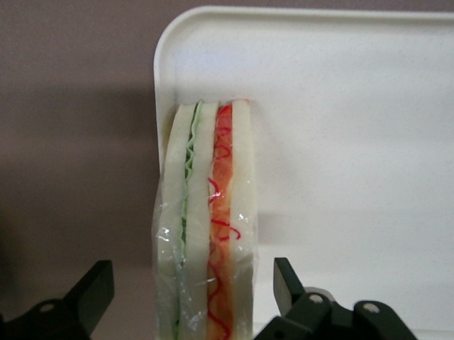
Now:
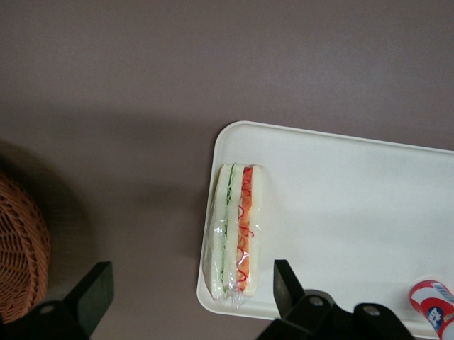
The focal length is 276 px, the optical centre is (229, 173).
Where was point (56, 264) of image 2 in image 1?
out of view
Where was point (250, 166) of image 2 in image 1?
[229, 103]
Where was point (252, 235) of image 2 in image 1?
[237, 236]
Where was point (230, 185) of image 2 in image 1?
[191, 142]
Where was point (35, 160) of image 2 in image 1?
out of view
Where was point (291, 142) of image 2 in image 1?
[302, 47]
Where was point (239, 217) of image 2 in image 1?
[210, 202]
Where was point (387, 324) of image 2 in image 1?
on the gripper
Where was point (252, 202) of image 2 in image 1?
[233, 170]
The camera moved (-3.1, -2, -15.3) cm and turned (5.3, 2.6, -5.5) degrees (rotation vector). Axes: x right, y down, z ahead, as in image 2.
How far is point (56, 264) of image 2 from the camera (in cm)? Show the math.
Same point in image 1: out of view, so can't triangulate
Depth ≈ 37.7 cm
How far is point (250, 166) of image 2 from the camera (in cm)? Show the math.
Same point in image 1: (229, 103)
Lens distortion: small
With the camera's turn undone = (229, 103) rotated by (-5.3, -2.6, 5.5) degrees = (222, 129)
Parallax in y = 129 - 166 = -37 px
Pixels from centre = 129 - 173 = -44 px
Depth = (focal length * move down - pixels from centre * move ahead) / parallax = (276 * (-2) - (-44) * (-15.3)) / (-37) = (-552 - 673.2) / (-37) = -1225.2 / (-37) = 33.1 cm
